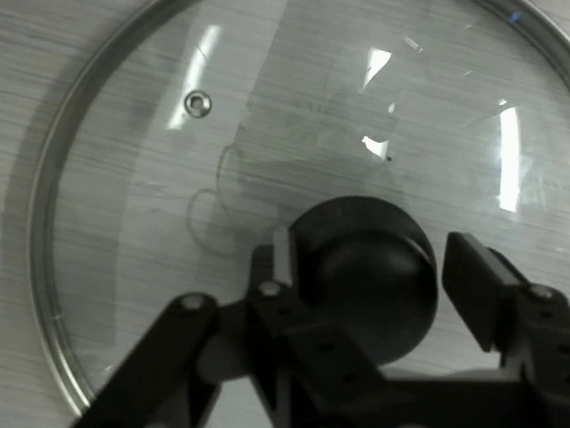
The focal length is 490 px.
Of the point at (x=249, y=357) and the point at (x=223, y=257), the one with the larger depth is the point at (x=223, y=257).
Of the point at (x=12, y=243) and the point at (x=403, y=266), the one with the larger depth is the point at (x=12, y=243).
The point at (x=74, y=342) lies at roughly 22 centimeters from the camera.
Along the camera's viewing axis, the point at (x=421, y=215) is 21 centimeters out.
